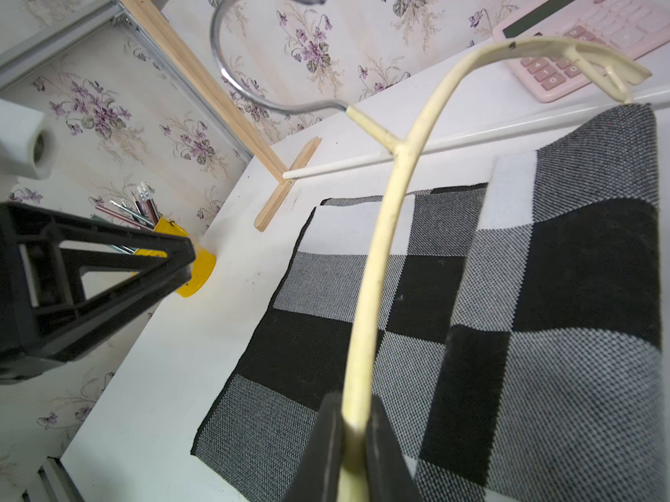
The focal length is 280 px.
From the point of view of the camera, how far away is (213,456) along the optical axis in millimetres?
280

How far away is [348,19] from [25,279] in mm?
599

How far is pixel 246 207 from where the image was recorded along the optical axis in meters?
0.63

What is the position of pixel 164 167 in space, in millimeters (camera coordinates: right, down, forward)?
(-402, -186, 686)

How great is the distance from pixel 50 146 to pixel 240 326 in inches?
10.17

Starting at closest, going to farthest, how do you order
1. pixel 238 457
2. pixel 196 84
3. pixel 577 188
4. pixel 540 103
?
pixel 577 188
pixel 238 457
pixel 540 103
pixel 196 84

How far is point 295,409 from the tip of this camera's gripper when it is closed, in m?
0.18

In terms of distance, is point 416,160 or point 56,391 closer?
point 416,160

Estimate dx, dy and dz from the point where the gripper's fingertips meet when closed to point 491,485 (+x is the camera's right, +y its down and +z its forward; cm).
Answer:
(7.4, 5.9, 4.3)

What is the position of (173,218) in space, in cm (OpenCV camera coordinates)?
(-38.4, -7.2, 68.9)

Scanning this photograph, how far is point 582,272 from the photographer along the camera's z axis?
0.15 m

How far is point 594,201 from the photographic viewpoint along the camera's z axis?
16.4cm

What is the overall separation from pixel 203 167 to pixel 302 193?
1.298 feet

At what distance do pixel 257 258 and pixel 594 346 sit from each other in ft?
1.38

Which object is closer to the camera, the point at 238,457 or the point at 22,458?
the point at 238,457

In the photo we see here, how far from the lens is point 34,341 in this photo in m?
0.12

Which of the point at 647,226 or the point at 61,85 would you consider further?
the point at 61,85

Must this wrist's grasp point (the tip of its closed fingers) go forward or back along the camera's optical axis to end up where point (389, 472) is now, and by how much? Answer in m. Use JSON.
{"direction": "back", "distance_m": 0.032}

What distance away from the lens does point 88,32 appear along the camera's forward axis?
562 mm

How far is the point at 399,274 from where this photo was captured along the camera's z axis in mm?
268

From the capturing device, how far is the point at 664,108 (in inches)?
8.46

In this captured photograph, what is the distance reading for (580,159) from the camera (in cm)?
18.2

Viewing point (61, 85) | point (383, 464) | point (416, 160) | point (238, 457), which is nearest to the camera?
point (383, 464)

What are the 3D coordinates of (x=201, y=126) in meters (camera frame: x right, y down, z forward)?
(-0.352, -0.309, 0.762)

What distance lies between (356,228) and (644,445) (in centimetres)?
27.5

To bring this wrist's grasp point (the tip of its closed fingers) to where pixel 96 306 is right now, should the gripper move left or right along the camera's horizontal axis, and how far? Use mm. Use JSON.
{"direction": "left", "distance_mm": 124}

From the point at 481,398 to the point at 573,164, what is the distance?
15.8 cm
